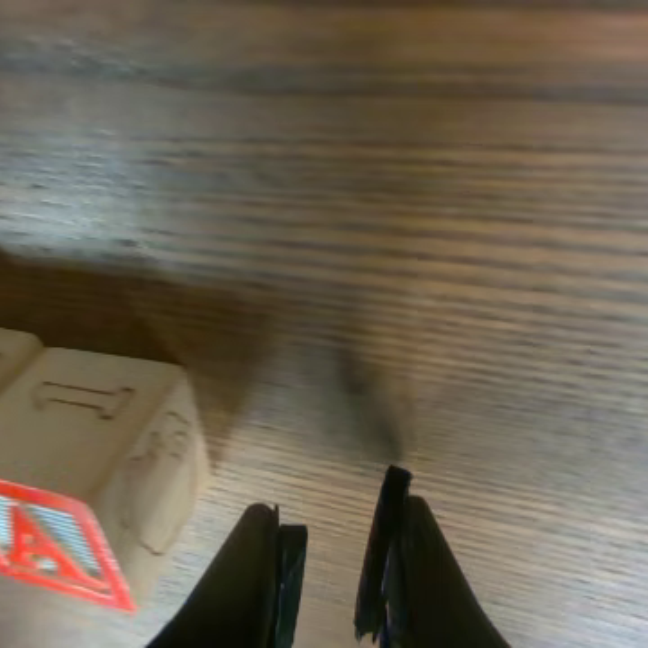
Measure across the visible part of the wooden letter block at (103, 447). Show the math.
Physical size ~ 3.9 cm
Edges: (15, 382), (190, 512)
Size in pixels = sqrt((190 - 15)**2 + (512 - 382)**2) = 218 px
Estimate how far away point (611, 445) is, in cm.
8.5
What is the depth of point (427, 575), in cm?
6.4
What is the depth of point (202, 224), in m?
0.086
